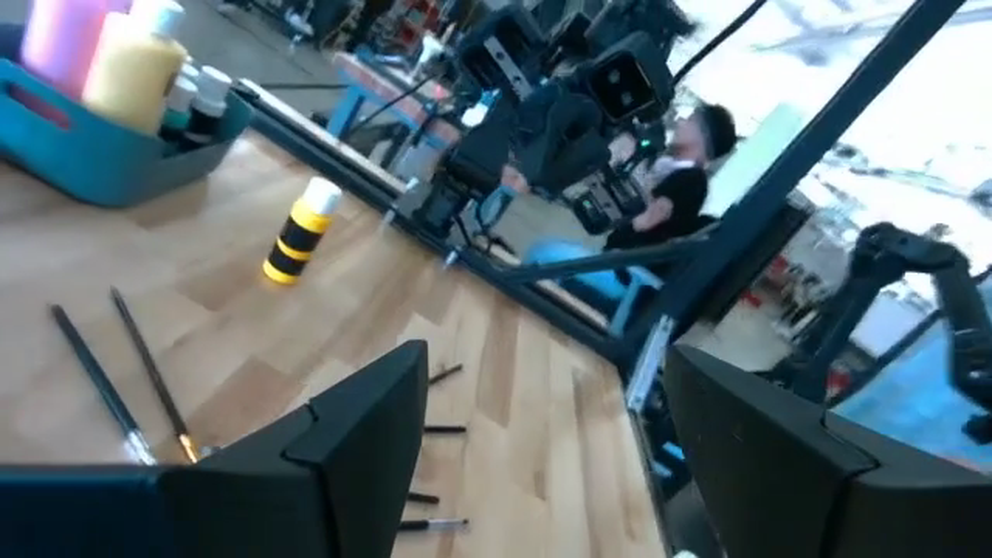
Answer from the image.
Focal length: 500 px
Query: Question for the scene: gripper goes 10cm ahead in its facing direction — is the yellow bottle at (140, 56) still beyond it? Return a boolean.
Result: True
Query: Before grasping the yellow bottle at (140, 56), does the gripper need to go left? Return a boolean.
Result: True
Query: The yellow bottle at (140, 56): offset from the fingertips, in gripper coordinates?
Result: 26.7cm to the left, then 8.7cm up, then 29.0cm forward
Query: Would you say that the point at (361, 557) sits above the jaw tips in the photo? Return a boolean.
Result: False
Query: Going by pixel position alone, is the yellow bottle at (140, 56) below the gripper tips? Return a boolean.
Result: False
